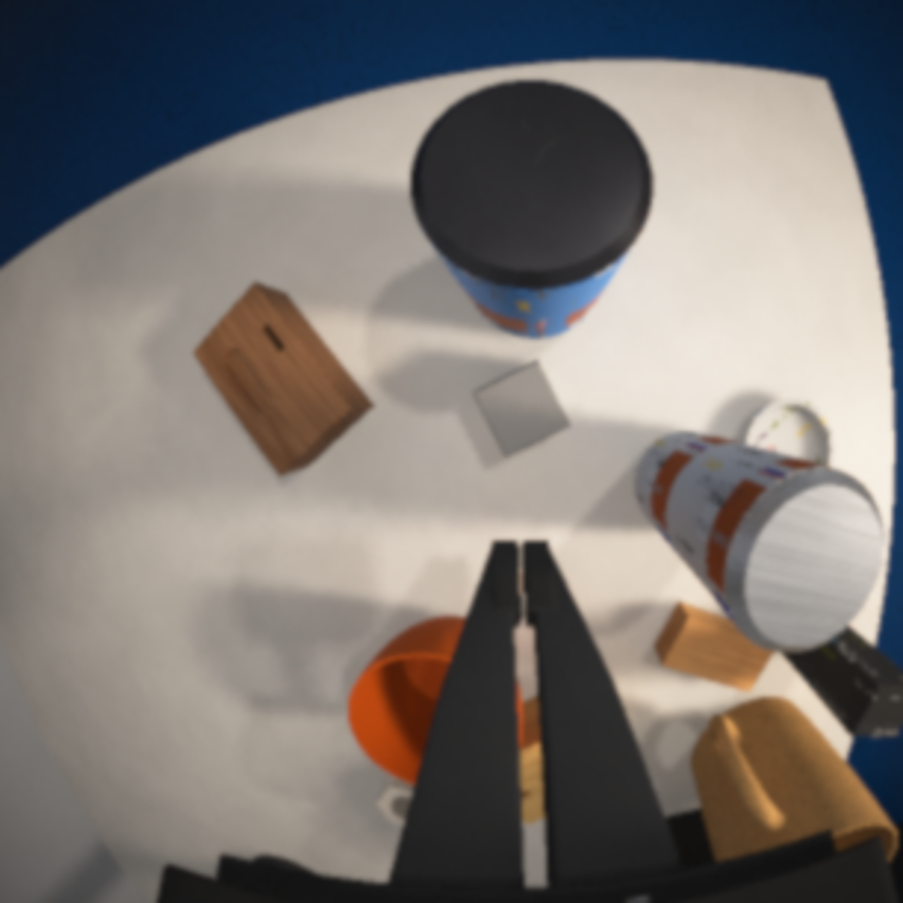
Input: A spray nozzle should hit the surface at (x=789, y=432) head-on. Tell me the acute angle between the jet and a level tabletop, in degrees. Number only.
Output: 89
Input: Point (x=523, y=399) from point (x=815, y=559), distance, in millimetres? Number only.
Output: 135
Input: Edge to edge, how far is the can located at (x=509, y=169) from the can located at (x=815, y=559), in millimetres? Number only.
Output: 68
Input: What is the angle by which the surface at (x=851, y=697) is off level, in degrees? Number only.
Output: 89
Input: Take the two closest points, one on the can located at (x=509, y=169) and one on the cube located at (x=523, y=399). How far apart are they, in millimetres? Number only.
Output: 12
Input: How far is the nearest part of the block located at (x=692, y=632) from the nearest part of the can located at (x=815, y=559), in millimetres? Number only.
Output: 39
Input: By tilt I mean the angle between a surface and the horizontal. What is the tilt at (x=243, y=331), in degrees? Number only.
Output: 1
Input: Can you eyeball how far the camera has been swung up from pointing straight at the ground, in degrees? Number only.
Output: 12
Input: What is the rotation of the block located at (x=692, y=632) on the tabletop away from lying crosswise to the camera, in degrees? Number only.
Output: 21
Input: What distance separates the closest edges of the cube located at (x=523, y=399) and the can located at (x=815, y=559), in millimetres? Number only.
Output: 41
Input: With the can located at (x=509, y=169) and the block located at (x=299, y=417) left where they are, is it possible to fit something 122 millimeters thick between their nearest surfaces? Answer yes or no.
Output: no
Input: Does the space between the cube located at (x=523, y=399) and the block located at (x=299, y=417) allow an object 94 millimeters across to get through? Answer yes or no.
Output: no
